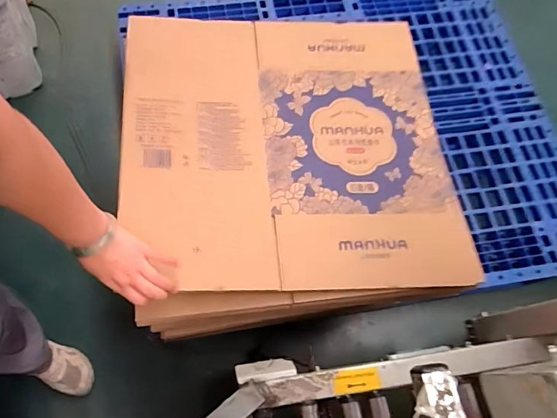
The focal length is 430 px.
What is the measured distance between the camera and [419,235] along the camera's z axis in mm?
787

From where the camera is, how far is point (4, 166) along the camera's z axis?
1.142ft

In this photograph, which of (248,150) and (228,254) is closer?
(228,254)

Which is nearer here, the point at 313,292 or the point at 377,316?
the point at 313,292

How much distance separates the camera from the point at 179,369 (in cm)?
125.0

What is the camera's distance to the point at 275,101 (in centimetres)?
84.8

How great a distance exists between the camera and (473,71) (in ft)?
5.015

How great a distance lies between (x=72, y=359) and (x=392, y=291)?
847 mm

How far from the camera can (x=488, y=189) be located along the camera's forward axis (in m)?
1.358

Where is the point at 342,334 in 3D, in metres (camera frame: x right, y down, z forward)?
(0.184, 0.374, 1.292)

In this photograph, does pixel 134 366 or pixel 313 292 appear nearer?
pixel 313 292

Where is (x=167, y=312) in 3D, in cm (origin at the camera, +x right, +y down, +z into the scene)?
(-18.6, 17.2, 68.5)

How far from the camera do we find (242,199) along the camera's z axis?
29.06 inches

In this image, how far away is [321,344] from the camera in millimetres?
1308

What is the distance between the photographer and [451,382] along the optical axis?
31.6 centimetres

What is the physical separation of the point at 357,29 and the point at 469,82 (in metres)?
0.719

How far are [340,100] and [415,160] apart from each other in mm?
187

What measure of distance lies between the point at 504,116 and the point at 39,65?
5.013ft

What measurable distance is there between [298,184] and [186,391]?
809 millimetres

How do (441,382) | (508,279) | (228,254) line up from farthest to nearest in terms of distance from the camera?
(508,279) > (228,254) > (441,382)

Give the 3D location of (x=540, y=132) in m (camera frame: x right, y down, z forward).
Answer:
(0.803, -0.236, 1.455)

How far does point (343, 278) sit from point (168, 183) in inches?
13.15

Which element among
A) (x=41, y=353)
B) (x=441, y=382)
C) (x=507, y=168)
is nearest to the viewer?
(x=441, y=382)
